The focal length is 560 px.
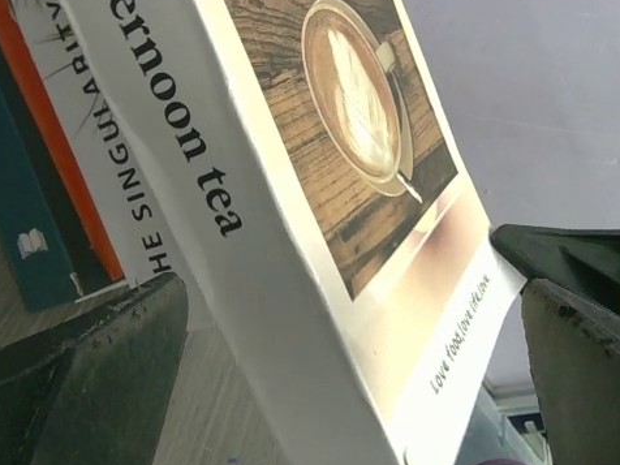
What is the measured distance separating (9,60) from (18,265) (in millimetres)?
94

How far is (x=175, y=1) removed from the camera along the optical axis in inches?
5.36

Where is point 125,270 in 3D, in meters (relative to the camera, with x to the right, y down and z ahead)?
(-0.078, 0.016, 0.250)

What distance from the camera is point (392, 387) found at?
16.2 cm

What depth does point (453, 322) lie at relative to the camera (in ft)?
0.686

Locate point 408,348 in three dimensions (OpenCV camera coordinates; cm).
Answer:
(3.1, 3.7, 17.7)

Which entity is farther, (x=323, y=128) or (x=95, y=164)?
(x=95, y=164)

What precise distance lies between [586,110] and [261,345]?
41.2 centimetres

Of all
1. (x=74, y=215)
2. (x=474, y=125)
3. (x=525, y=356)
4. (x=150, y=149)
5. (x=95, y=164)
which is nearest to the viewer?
(x=150, y=149)

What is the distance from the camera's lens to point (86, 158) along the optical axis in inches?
9.53

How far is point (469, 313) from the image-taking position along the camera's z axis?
0.733 feet

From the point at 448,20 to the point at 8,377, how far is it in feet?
1.368

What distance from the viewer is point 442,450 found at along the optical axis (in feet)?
0.571

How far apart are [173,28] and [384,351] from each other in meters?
0.104

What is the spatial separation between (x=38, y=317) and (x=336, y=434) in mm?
190

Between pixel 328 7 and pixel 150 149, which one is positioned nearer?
pixel 150 149

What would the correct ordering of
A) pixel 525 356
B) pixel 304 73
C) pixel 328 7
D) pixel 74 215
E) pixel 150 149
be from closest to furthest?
1. pixel 150 149
2. pixel 304 73
3. pixel 328 7
4. pixel 74 215
5. pixel 525 356

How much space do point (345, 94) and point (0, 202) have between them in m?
0.180

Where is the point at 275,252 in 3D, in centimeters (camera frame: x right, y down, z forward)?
(-0.8, 0.5, 14.3)

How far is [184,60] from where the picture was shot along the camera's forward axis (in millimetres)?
137

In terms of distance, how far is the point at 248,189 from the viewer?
5.52 inches

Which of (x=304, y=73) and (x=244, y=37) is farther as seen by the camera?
(x=304, y=73)

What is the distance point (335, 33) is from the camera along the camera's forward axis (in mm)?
195
